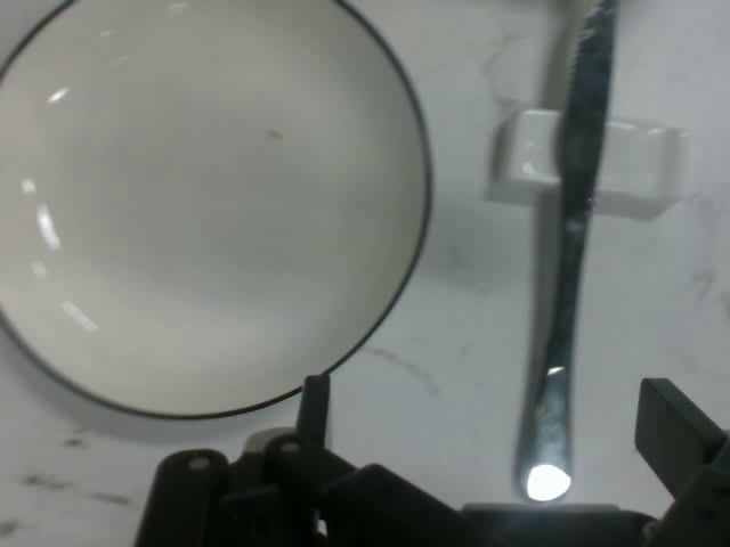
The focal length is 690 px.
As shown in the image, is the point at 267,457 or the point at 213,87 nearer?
the point at 267,457

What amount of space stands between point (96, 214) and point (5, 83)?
0.193 feet

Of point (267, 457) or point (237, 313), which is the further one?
point (237, 313)

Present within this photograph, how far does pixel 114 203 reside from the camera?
28.0 cm

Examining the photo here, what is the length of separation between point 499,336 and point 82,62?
20.0 cm

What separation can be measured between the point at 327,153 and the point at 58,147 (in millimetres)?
108

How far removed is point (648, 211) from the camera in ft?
0.927

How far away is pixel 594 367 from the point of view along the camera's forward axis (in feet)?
0.929

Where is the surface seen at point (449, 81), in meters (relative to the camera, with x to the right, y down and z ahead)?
(0.035, -0.080, 0.289)

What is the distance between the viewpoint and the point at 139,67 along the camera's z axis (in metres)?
0.282

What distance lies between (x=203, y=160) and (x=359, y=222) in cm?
6.9

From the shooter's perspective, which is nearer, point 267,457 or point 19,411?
point 267,457

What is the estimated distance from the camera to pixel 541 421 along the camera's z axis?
280 mm

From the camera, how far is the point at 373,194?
28.1cm

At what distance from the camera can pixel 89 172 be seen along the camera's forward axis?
28.1cm

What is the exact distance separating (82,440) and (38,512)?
0.107ft

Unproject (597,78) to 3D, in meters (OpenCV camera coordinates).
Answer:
(0.088, -0.075, 0.266)

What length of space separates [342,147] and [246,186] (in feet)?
0.139

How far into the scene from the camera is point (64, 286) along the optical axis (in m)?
0.275

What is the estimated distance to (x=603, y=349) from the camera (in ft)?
0.931

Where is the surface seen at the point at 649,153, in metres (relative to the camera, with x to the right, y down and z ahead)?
(0.112, -0.047, 0.274)
